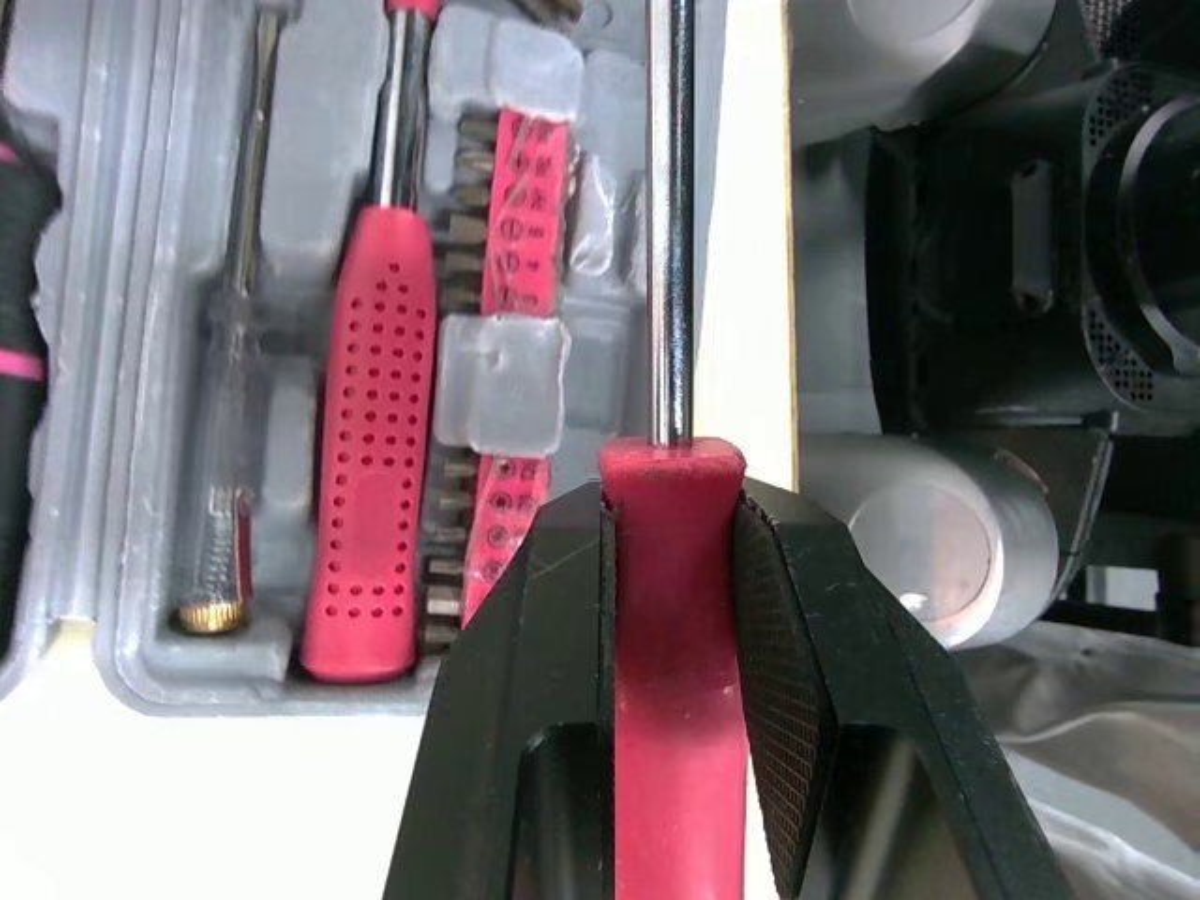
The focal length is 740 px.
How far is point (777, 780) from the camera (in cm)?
6.9
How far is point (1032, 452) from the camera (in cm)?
30.0
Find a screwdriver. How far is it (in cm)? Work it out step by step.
Position in the image: (360, 629)
Opposite edges: (331, 337), (434, 344)
Size in the image = sqrt((434 - 331)**2 + (344 - 337)**2) = 103 px
Physical size ~ 2.1 cm
Distance = focal length * physical size / size in the image = 740 * 2.1 / 103 = 15.1 cm
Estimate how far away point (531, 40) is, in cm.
16.7
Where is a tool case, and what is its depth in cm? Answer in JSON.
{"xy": [126, 89], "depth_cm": 14.2}
